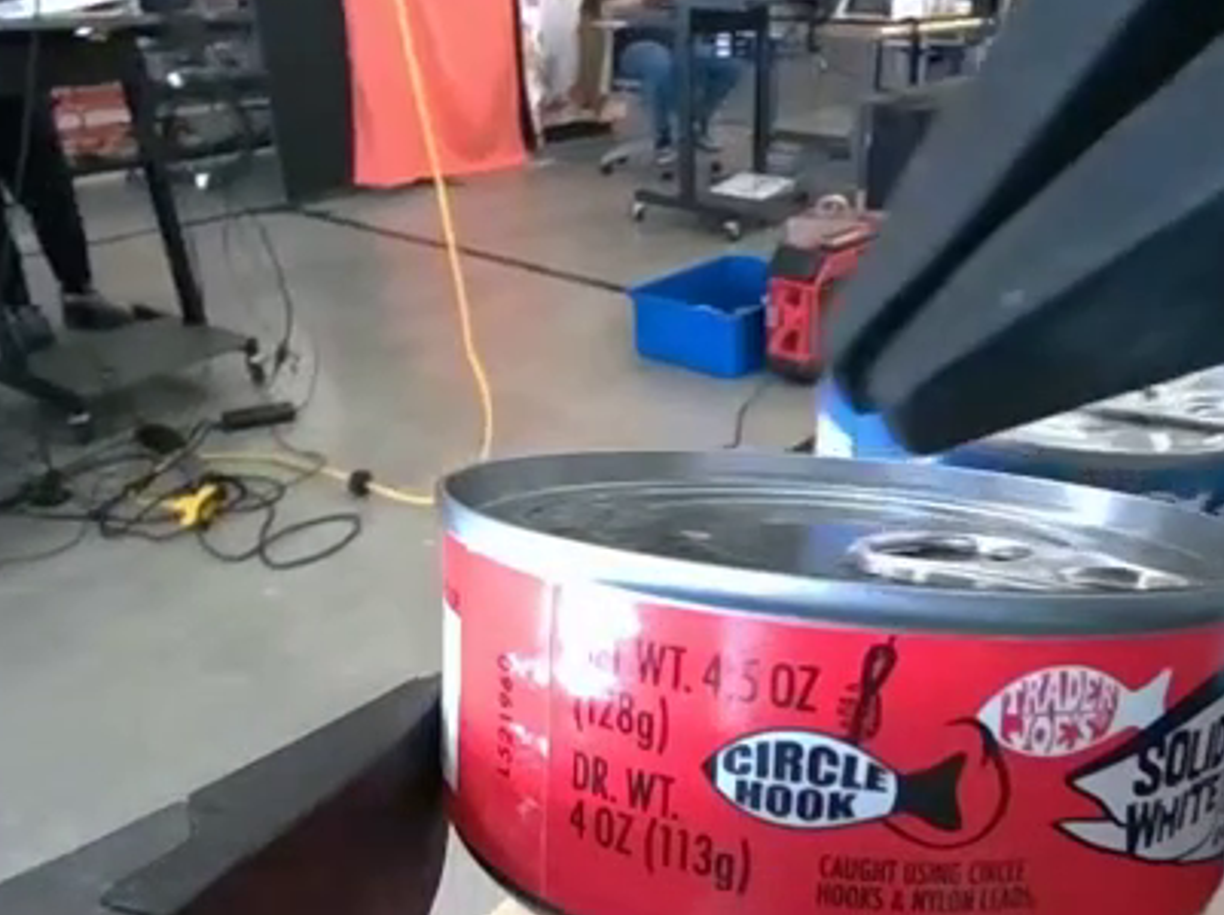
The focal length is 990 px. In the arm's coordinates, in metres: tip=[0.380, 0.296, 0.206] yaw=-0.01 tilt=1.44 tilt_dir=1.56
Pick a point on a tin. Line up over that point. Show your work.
Tin: pixel (847, 715)
Where the gripper would land: (835, 718)
Gap right in the image ~ -0.003 m
Gap up in the image ~ -0.030 m
Image right, in the arm's axes = (cos(yaw), sin(yaw)) = (cos(-0.01), sin(-0.01)) = (1.000, -0.010)
Image up, in the arm's axes = (-sin(yaw), cos(yaw)) = (0.010, 1.000)
Move = gap right * image right + gap up * image up = -0.003 * (1.000, -0.010) + (-0.030) * (0.010, 1.000) = (-0.003, -0.030) m
Target = tip + move = (0.380, 0.296) + (-0.003, -0.030) = (0.377, 0.266) m
Length of the move = sqrt((-0.003)**2 + (-0.030)**2) = 0.030 m
Lined up before the move (within 0.02 m)? 0.030 >= 0.02, so no
